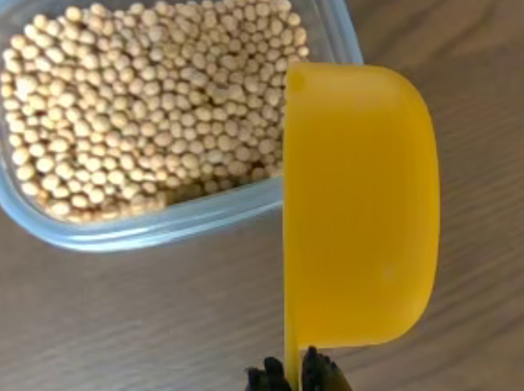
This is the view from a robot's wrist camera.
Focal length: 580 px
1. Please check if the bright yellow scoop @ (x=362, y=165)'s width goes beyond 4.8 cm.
No
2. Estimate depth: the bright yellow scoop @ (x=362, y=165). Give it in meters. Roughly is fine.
0.10 m
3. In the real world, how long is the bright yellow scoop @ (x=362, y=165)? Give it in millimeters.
53 mm
